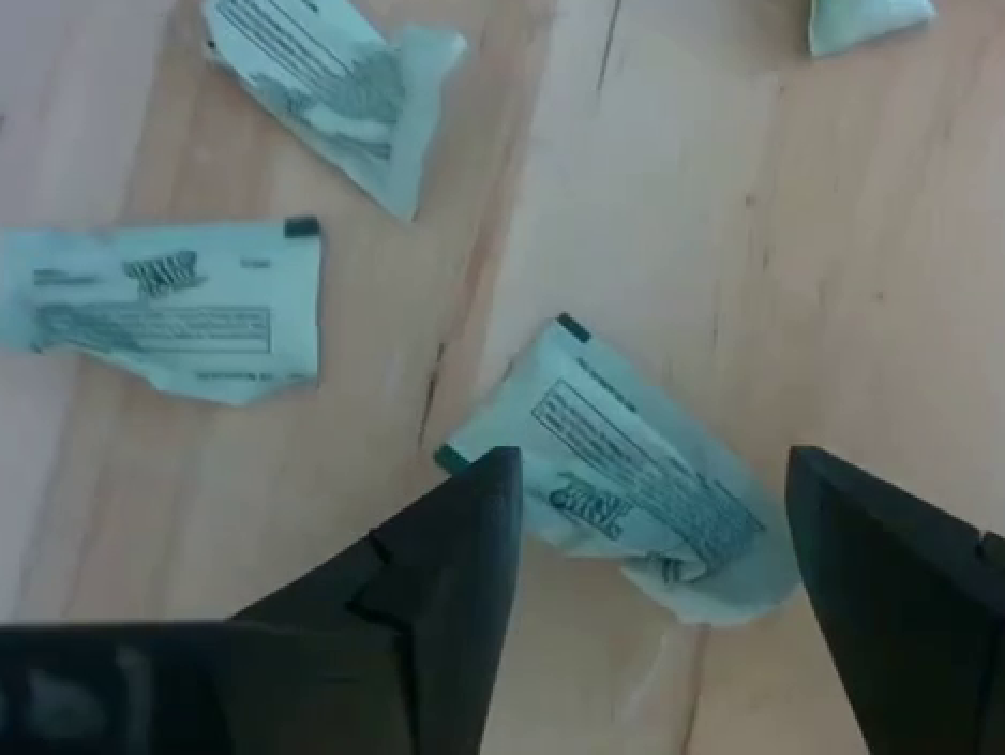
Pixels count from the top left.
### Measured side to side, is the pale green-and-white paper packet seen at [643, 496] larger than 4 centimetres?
No.

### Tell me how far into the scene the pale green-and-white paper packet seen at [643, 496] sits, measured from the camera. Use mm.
Somewhere near 116 millimetres.

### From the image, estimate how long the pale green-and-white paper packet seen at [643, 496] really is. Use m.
I'd put the pale green-and-white paper packet seen at [643, 496] at 0.059 metres.

